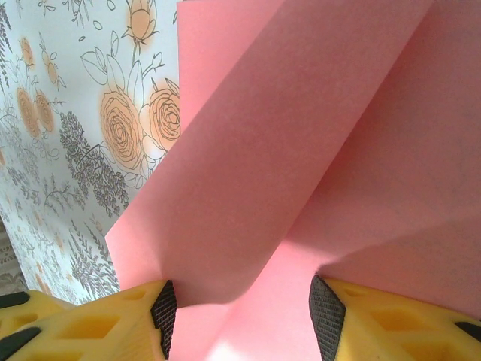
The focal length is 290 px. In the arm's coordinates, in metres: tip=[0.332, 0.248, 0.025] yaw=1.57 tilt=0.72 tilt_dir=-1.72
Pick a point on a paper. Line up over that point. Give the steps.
Paper: pixel (301, 150)
Going straight down, the gripper lands at: (250, 288)
Gap right in the image ~ 0.016 m
Gap up in the image ~ 0.048 m
Image right, in the arm's axes = (cos(yaw), sin(yaw)) = (cos(1.57), sin(1.57)) = (0.001, 1.000)
Image up, in the arm's axes = (-sin(yaw), cos(yaw)) = (-1.000, 0.001)
Move = gap right * image right + gap up * image up = 0.016 * (0.001, 1.000) + 0.048 * (-1.000, 0.001) = (-0.048, 0.016) m
Goal = tip + move = (0.332, 0.248) + (-0.048, 0.016) = (0.284, 0.264) m
Length of the move = sqrt((-0.048)**2 + 0.016**2) = 0.051 m
Lined up before moving (within 0.02 m)? 0.051 >= 0.02, so no
